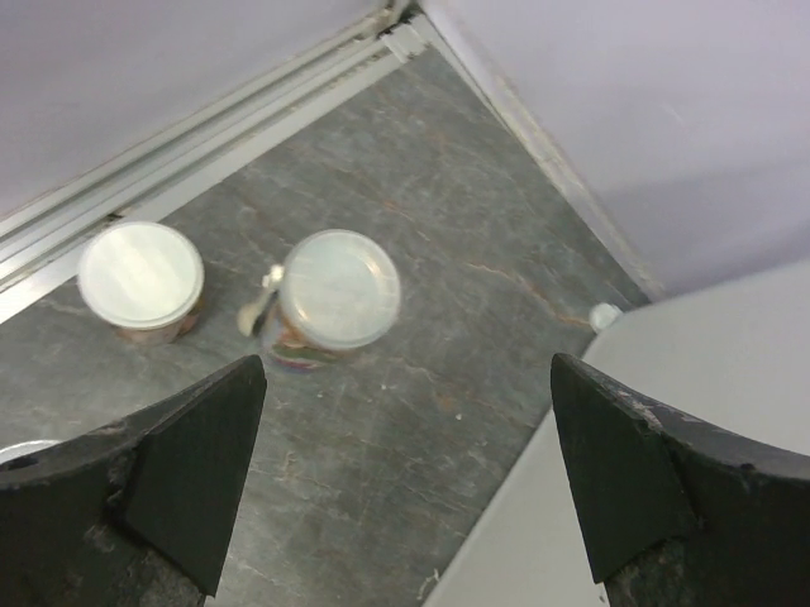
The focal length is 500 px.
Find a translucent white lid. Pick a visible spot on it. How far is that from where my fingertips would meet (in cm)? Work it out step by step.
Where the fingertips would meet: at (404, 366), depth ≈ 14.9 cm
Translucent white lid: at (338, 296), depth ≈ 26.3 cm
Ahead = object depth - fingertip depth = 26.3 - 14.9 = 11.4 cm
Right of the fingertips ≈ -3.7 cm
Down from the fingertips ≈ -2.2 cm
Total distance = sqrt(ahead^2 + right^2 + down^2) = sqrt(11.4^2 + (-3.7)^2 + (-2.2)^2) = 12.2 cm
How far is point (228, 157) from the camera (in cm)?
41.0
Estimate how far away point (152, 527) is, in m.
0.09
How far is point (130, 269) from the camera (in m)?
0.29
